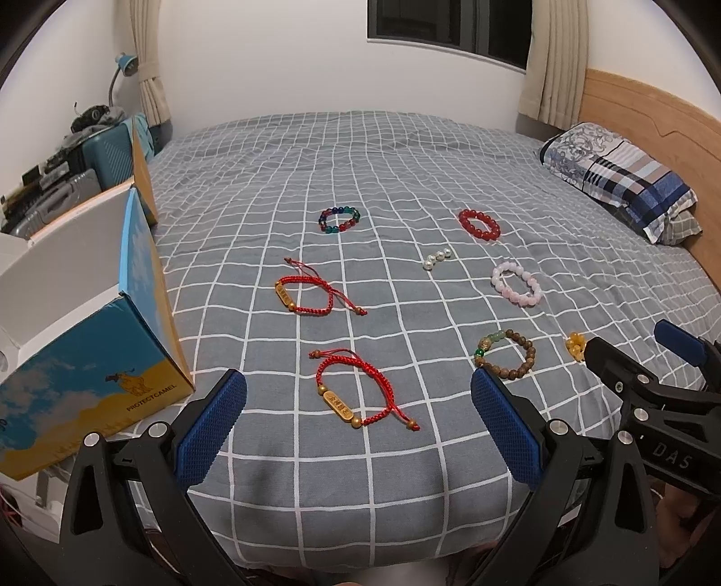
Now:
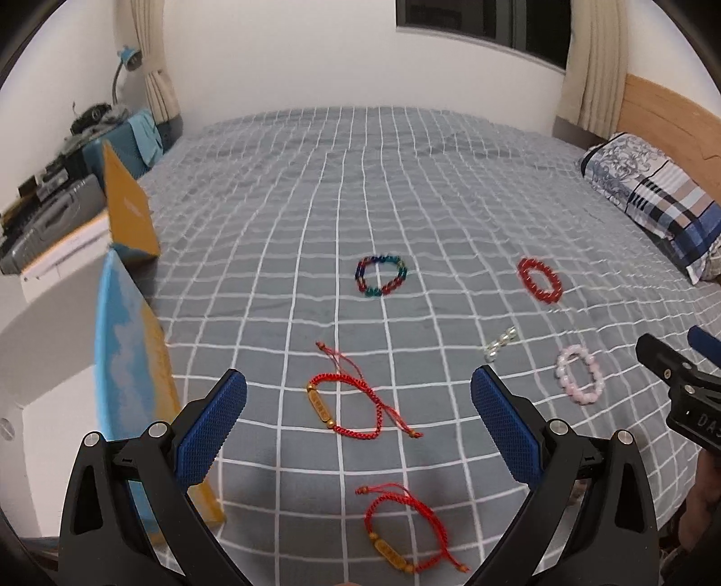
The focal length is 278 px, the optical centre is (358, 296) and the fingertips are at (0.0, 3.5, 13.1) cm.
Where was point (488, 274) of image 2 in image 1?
[430, 219]
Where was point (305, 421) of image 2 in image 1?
[271, 306]
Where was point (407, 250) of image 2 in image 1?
[362, 205]
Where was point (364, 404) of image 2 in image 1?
[320, 295]
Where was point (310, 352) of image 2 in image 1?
[279, 264]
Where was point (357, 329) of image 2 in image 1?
[317, 249]
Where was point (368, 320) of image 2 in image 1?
[326, 244]
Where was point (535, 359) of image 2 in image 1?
[470, 272]
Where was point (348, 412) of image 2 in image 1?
[307, 300]
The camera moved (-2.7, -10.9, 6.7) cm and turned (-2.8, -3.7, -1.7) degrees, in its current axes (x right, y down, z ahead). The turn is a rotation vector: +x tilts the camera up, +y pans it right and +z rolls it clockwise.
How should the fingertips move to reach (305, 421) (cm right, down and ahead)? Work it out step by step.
In image 1: (271, 306)
Lens distortion: too large to triangulate
Depth ≈ 21.0 cm
Right of the camera ≈ -4.4 cm
Down from the camera ≈ 10.3 cm
Offset = (right, down, depth) − fingertips = (-4.4, 10.3, 21.0) − (0.0, 3.5, 13.1) = (-4.4, 6.8, 7.9) cm
Would closing now pinch that exact spot? no
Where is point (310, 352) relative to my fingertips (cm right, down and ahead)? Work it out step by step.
In image 1: (279, 264)
Lens distortion: small
Corrected for the turn = (279, 264) rotated by (2.8, 3.7, 1.7) degrees = (299, 249)
Shift in y = 249 − 352 = -103 px
Pixels from centre = 249 − 296 = -47 px
Depth = (focal length × move down − pixels from centre × move ahead) ÷ shift = (278 × (-10.9) − (-47) × 6.7) ÷ (-103) = (-3030.2 − (-314.9)) ÷ (-103) = -2715.3 ÷ (-103) = 26.4 cm
Right of the camera ≈ -4.7 cm
Down from the camera ≈ 5.5 cm
Offset = (right, down, depth) − fingertips = (-4.7, 5.5, 26.4) − (0.0, 3.5, 13.1) = (-4.7, 2.0, 13.3) cm
Would closing now pinch that exact spot? no
